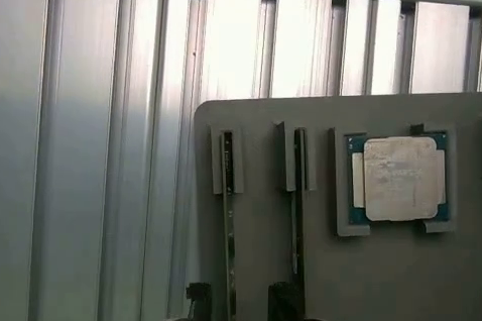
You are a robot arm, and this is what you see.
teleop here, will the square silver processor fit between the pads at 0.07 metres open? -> Yes
